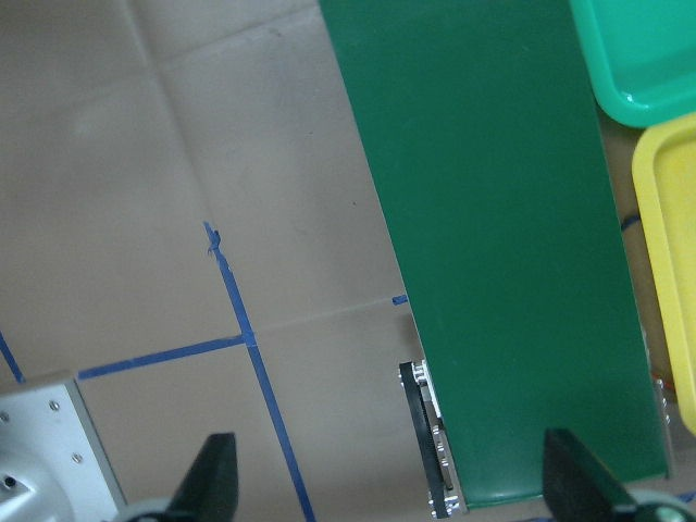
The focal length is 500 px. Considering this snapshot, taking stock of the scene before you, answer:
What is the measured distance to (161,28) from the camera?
16.27 inches

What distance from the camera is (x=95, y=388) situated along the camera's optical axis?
1.634 ft

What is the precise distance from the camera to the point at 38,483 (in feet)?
1.677

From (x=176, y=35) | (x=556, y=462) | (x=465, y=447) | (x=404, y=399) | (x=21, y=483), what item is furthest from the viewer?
(x=21, y=483)

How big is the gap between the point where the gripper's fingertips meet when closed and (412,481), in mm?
351

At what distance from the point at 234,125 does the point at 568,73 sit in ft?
0.849

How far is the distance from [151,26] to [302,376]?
328mm

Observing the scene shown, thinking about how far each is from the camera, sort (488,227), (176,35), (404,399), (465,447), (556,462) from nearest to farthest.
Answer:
(556,462) < (488,227) < (465,447) < (176,35) < (404,399)

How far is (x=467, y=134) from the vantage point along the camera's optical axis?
0.331 m

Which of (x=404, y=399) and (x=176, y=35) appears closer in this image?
(x=176, y=35)

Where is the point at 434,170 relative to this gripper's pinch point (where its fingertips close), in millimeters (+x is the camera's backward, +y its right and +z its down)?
(-179, 43, -119)

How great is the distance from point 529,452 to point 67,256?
0.436m

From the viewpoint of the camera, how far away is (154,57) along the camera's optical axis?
41.9 centimetres

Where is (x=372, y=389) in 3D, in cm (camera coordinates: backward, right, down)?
(-45.8, 1.6, 12.1)

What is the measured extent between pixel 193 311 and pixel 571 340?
0.322m

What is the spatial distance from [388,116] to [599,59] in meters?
0.155

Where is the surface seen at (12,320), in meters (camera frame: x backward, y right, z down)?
(-0.495, -0.338, 0.062)

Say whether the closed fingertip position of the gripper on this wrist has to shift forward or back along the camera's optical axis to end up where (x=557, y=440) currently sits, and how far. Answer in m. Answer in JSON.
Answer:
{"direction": "back", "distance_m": 0.023}

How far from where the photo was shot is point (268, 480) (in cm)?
49.5

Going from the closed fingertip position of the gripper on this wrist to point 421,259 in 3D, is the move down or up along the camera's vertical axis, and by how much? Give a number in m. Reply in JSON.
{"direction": "up", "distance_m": 0.059}

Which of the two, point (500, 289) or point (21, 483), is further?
point (21, 483)

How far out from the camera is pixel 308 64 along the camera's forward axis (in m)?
0.403

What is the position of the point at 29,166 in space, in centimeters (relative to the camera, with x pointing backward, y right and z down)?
(-45.7, -29.6, -8.3)

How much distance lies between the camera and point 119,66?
1.394 ft

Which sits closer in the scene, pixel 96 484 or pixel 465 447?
pixel 465 447

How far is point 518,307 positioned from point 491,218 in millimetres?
66

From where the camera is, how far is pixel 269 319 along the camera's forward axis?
1.500 feet
